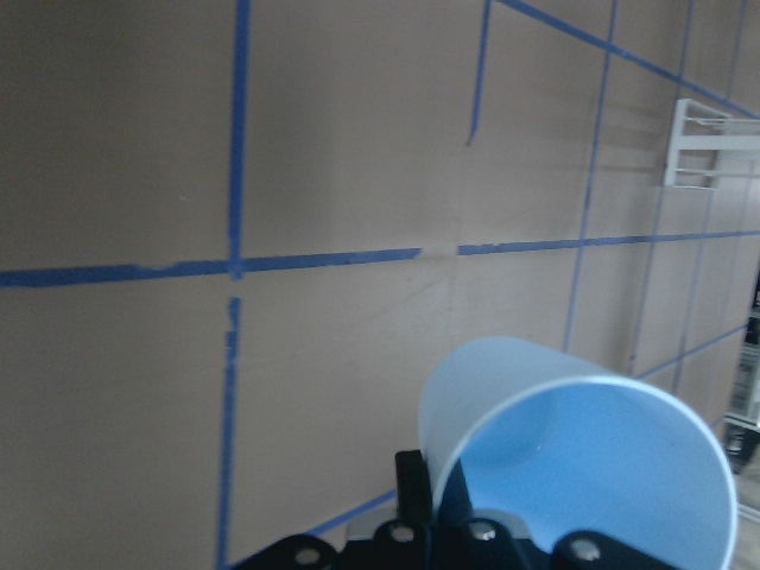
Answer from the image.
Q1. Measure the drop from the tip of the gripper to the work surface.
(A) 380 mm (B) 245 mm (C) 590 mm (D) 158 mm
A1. (B) 245 mm

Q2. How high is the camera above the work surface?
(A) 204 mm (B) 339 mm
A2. (B) 339 mm

